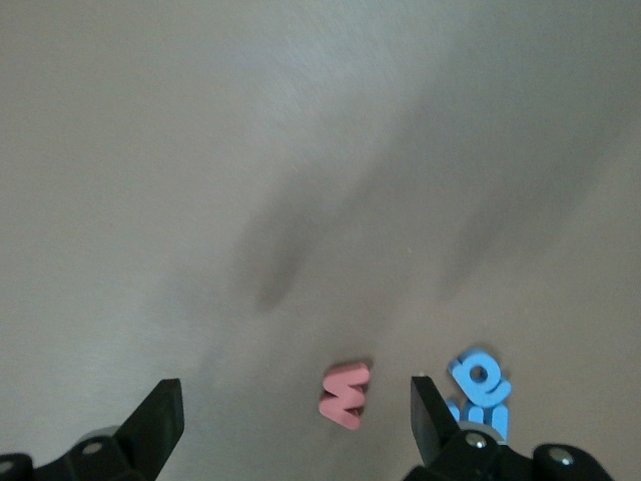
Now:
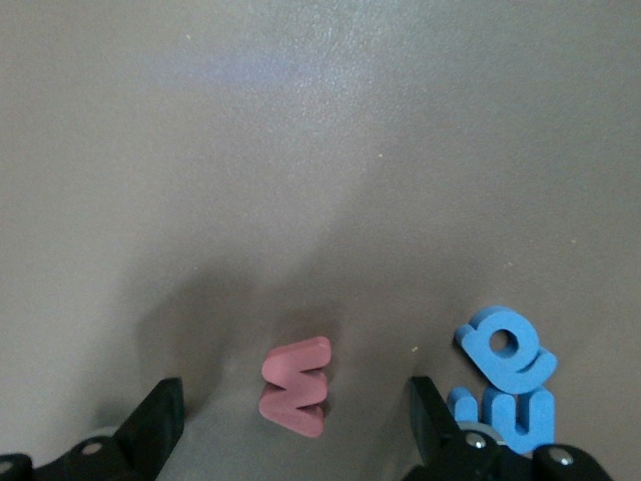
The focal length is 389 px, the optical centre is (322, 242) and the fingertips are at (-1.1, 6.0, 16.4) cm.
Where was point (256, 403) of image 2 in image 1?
[317, 405]
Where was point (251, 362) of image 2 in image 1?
[315, 377]
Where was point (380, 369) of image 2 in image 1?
[399, 386]
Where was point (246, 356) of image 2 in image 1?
[312, 373]
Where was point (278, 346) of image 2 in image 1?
[334, 368]
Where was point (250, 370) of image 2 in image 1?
[314, 383]
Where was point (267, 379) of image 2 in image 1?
[325, 389]
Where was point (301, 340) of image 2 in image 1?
[349, 365]
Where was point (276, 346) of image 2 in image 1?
[333, 368]
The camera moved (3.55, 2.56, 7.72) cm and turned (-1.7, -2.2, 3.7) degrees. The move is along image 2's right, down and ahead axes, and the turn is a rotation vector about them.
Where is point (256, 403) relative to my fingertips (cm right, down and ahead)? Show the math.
Same point in image 1: (317, 405)
Lens distortion: small
Without the rotation = (317, 405) rotated by (1.7, 2.2, -3.7) degrees = (342, 391)
Disparity in x = 342 − 256 = 86 px
Pixels from centre = 342 − 322 = 20 px
Depth = (focal length × move right − pixels from centre × move ahead) / disparity = (389 × 3.55 − 20 × 7.72) / 86 = (1380.95 − 154.4) / 86 = 1226.55 / 86 = 14.3 cm
Right of the camera = (x − centre x) × depth / focal length = (256 − 322) × 14.3 / 389 = -2.4 cm
Down from the camera = (y − centre y) × depth / focal length = (403 − 242) × 14.3 / 389 = 5.9 cm
From the fingertips = (right, down, depth) − fingertips = (-2.4, 5.9, 14.3) − (-1.1, 6.0, 16.4) = (-1.3, -0.1, -2.1) cm
Between the fingers? yes
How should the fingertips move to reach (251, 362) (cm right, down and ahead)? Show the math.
Same point in image 1: (315, 377)
Lens distortion: small
Without the rotation = (315, 377) rotated by (1.7, 2.2, -3.7) degrees = (338, 364)
Disparity in x = 338 − 251 = 87 px
Pixels from centre = 338 − 322 = 16 px
Depth = (focal length × move right − pixels from centre × move ahead) / disparity = (389 × 3.55 − 16 × 7.72) / 87 = (1380.95 − 123.52) / 87 = 1257.43 / 87 = 14.5 cm
Right of the camera = (x − centre x) × depth / focal length = (251 − 322) × 14.5 / 389 = -2.6 cm
Down from the camera = (y − centre y) × depth / focal length = (362 − 242) × 14.5 / 389 = 4.5 cm
From the fingertips = (right, down, depth) − fingertips = (-2.6, 4.5, 14.5) − (-1.1, 6.0, 16.4) = (-1.5, -1.5, -1.9) cm
Between the fingers? maybe
